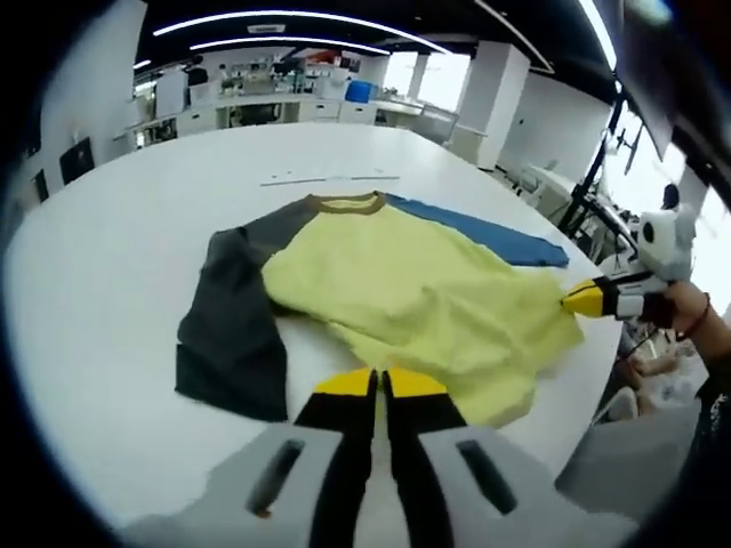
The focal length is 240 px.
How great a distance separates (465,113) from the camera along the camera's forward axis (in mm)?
3540

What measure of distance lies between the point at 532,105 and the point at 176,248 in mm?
5557

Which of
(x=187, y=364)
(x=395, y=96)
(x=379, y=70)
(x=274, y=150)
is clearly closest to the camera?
(x=187, y=364)

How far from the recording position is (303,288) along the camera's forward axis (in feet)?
0.77

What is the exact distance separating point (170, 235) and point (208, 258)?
11.9 cm

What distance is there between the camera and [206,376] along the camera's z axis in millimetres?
147

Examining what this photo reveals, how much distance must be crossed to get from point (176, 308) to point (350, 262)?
20.8cm

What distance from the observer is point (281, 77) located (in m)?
3.72

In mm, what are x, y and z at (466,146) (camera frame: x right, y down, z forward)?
(1511, -2051, 3462)

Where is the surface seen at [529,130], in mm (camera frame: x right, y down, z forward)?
(3061, -2770, 3503)

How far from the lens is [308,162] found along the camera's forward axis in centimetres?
50.2

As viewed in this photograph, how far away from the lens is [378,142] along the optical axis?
76.0 centimetres

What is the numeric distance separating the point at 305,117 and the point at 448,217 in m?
2.10

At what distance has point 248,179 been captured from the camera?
1.319ft

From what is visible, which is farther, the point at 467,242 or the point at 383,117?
the point at 383,117

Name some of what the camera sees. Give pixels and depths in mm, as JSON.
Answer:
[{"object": "garment", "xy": [400, 291], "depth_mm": 260}]

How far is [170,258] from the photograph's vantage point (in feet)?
0.74

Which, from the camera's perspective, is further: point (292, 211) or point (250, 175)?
point (250, 175)
